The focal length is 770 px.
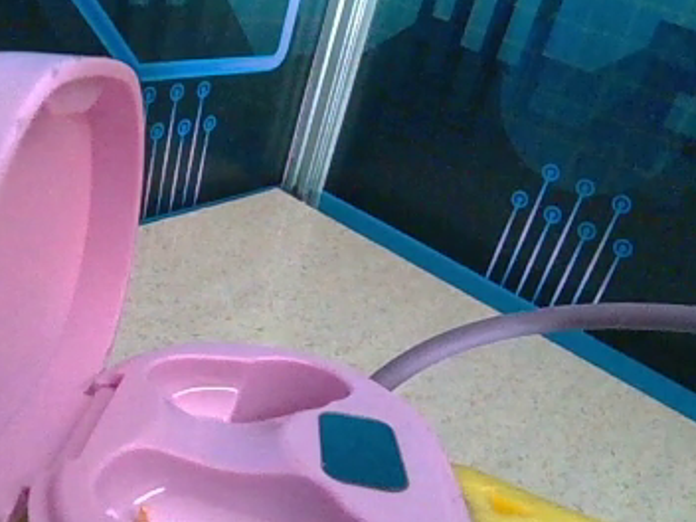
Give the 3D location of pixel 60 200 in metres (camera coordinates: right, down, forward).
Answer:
(-0.032, -0.007, 0.083)

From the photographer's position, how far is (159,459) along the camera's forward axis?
2.77 inches

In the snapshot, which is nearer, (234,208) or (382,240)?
(234,208)

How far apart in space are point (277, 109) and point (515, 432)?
1.464ft

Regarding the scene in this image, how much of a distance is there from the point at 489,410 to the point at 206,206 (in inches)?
15.18

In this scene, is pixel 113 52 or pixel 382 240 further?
pixel 382 240

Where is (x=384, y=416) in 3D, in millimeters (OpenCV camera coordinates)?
(4, 17, 87)

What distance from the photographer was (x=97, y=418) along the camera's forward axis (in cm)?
7.5

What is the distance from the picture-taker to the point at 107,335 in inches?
3.74

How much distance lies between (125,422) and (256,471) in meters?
0.01

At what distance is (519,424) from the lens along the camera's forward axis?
0.63 m

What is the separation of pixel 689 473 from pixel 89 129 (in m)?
0.65

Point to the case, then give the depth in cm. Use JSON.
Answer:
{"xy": [261, 521], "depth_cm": 7.1}

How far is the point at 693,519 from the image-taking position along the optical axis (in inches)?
23.22

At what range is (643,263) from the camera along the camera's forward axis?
2.518ft

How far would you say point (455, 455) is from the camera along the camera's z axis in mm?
573

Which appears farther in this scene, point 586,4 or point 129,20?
point 586,4

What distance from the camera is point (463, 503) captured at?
0.07 meters
